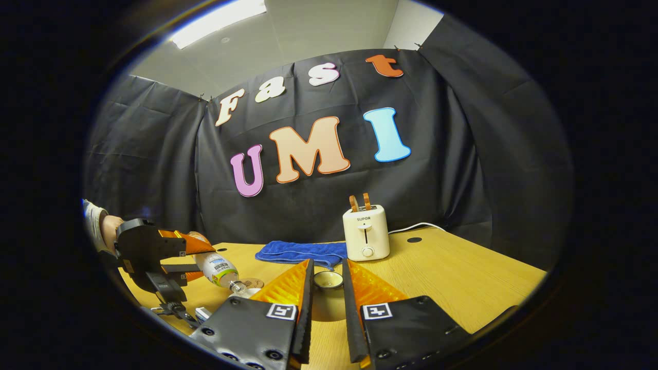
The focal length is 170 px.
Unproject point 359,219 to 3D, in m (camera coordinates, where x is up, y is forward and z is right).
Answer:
(-0.091, 0.433, 0.078)

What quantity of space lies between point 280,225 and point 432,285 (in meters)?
0.758

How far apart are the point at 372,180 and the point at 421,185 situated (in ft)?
0.726

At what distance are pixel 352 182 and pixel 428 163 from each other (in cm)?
35.5

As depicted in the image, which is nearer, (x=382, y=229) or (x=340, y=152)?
(x=382, y=229)

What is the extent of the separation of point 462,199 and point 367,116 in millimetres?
646

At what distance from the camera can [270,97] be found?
941mm

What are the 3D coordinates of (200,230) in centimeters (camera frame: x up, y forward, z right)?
(-33.5, 87.5, -93.7)

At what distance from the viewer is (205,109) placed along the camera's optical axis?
3.605ft

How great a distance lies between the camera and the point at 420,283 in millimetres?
248

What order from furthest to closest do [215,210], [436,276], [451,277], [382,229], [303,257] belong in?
[215,210]
[303,257]
[382,229]
[436,276]
[451,277]

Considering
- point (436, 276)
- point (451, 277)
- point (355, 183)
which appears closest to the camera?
point (451, 277)

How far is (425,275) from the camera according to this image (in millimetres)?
273

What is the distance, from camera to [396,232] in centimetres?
66.5

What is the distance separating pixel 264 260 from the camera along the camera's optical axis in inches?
20.01

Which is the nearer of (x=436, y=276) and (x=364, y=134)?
(x=436, y=276)

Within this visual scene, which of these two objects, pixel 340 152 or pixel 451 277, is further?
pixel 340 152

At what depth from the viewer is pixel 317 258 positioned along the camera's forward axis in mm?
459

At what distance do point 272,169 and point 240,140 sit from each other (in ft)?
1.250

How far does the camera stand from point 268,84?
0.983 m

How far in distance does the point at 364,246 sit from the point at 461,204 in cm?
50.4

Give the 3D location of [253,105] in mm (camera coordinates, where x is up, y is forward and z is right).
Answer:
(697, 966, -564)

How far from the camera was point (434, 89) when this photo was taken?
0.583 metres
